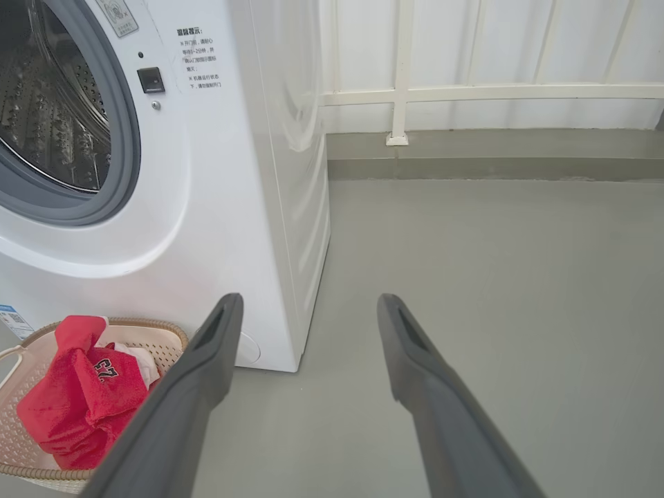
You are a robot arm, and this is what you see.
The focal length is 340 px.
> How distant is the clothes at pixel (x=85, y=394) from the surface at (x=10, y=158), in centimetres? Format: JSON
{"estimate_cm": 34.9}
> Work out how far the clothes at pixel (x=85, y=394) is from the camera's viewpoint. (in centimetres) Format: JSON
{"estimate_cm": 36.9}
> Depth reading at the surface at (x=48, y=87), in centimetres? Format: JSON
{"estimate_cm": 55.7}
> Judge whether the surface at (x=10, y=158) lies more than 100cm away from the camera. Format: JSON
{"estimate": false}
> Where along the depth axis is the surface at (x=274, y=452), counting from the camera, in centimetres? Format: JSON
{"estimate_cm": 43.7}
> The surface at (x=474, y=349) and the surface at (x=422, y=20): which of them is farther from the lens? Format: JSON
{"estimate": "surface at (x=422, y=20)"}
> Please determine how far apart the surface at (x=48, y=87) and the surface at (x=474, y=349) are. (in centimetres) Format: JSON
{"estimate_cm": 87.4}
